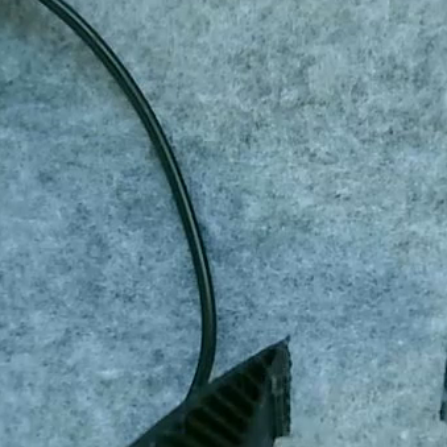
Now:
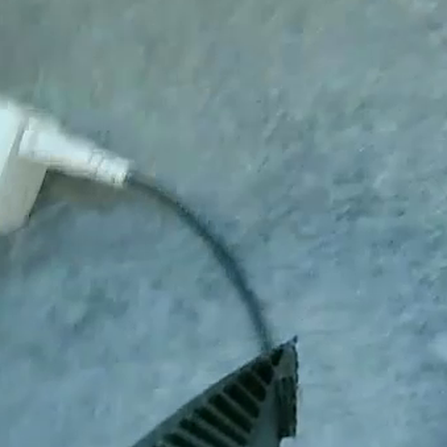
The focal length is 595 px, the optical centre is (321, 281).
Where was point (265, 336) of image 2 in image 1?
[213, 306]
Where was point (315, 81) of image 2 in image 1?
out of view
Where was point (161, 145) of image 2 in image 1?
out of view
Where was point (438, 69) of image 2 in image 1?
out of view
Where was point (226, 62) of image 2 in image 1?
out of view
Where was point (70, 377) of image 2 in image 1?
out of view
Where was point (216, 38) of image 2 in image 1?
out of view
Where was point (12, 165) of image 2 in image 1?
out of view
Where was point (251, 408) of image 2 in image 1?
on the gripper
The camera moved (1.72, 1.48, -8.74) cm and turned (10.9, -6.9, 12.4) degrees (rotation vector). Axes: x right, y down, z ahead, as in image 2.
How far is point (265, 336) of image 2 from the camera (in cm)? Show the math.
Same point in image 1: (213, 306)
Lens distortion: small
With the camera's turn undone = (213, 306) rotated by (-10.9, 6.9, -12.4) degrees = (304, 435)
Shift in y = 435 - 336 = 99 px
Pixels from centre = 435 - 281 = 154 px
Depth = (focal length * move down - pixels from centre * move ahead) / shift = (595 * 1.48 - 154 * (-8.74)) / 99 = (880.6 - (-1345.96)) / 99 = 2226.56 / 99 = 22.5 cm
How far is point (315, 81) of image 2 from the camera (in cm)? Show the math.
Same point in image 1: out of view, so can't triangulate
Estimated depth ~ 23.8 cm
